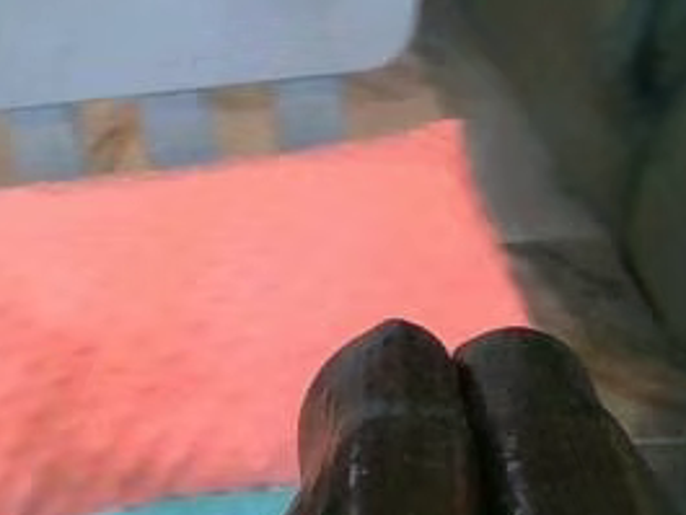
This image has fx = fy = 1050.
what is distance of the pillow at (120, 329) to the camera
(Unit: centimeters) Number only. 57.8
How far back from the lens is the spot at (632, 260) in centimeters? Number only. 112.9
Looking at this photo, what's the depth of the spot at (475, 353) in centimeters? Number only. 8.8
